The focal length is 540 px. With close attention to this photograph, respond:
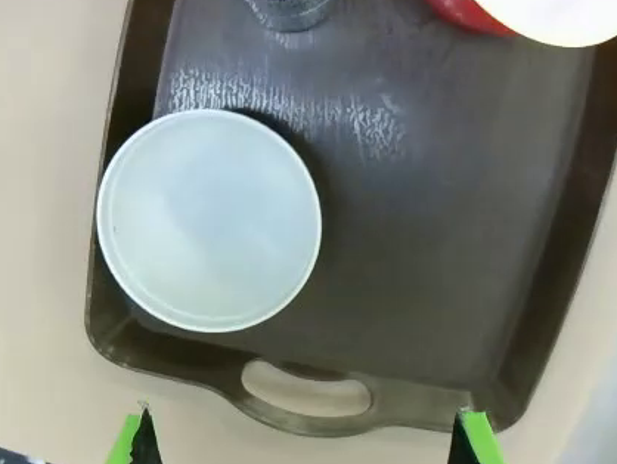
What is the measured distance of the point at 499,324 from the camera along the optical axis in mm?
330

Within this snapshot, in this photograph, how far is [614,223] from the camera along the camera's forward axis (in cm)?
31.5

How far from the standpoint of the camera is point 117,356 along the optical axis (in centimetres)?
31.3

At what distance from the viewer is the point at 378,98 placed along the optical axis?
29.4 cm

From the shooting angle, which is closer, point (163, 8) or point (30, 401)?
point (163, 8)

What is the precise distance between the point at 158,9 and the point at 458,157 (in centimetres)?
18.9

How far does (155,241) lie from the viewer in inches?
11.61

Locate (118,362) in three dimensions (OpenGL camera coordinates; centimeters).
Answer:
(-11.8, -8.0, -31.2)

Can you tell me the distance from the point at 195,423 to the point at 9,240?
0.592ft

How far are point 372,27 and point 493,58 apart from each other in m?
0.072

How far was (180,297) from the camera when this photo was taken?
0.285 meters

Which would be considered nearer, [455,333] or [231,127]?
[231,127]

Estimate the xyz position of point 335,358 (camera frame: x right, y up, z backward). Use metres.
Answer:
(0.018, -0.081, -0.337)

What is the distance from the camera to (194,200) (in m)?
0.308

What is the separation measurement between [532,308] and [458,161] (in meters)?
0.108

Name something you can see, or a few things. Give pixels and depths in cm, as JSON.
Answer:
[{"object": "grey-blue bowl", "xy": [208, 222], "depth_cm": 31.1}]

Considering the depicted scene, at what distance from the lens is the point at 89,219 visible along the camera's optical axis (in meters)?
0.314
